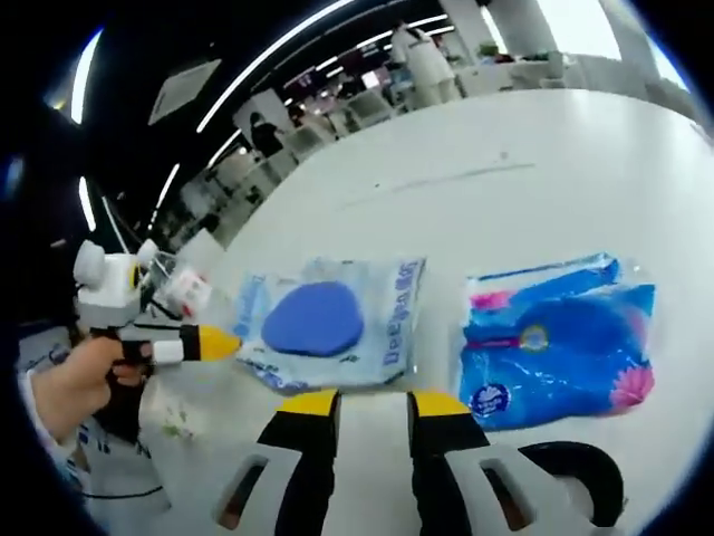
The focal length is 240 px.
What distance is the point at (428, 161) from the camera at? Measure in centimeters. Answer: 33.8
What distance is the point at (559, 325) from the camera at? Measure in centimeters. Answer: 10.0
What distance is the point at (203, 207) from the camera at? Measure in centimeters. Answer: 402.1
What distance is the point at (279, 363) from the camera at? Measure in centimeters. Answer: 19.5
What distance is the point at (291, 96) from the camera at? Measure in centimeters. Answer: 252.1
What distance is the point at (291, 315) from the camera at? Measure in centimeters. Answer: 22.0
